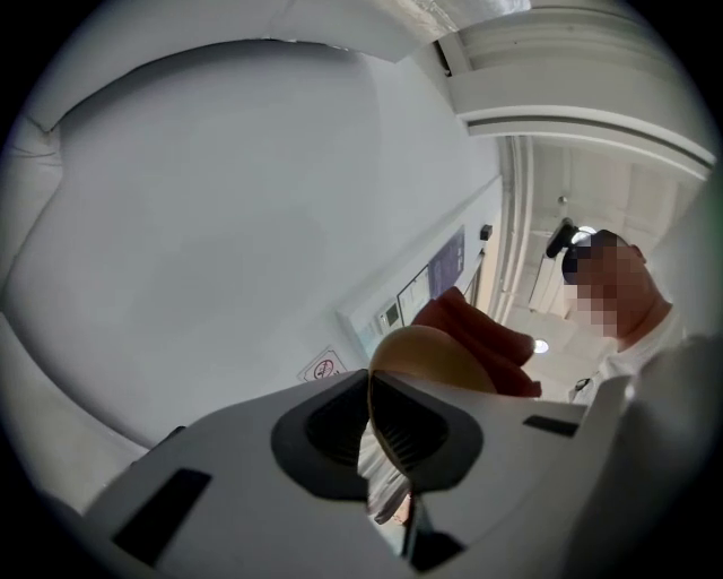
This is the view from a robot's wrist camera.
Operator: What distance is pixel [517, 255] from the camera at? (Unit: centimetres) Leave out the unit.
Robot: 264.0
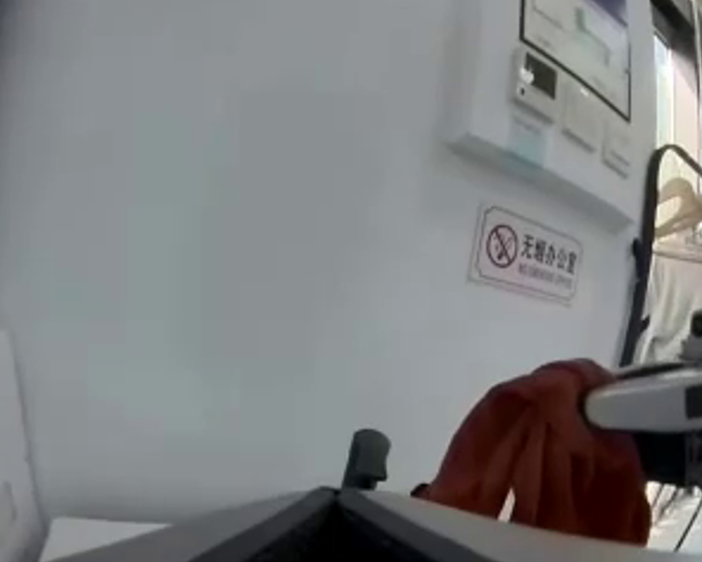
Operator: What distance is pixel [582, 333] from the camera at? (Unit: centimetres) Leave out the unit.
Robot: 62.9
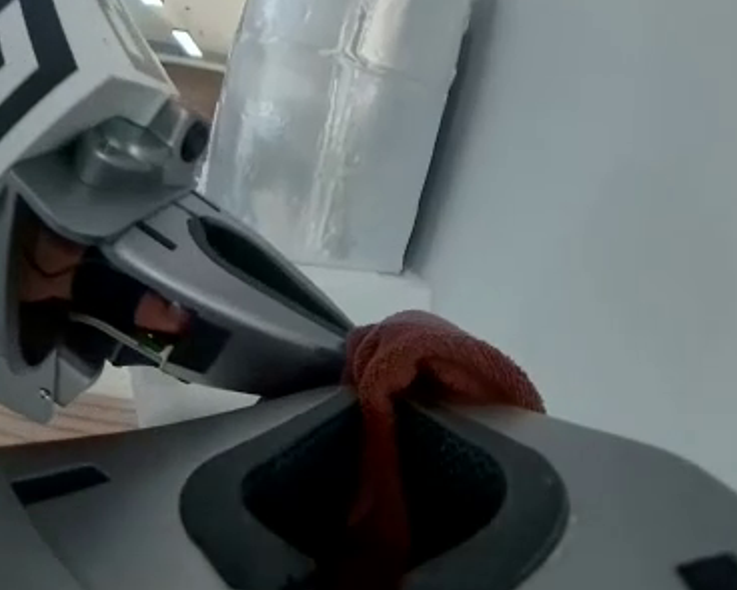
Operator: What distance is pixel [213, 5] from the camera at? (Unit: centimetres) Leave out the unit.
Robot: 210.3
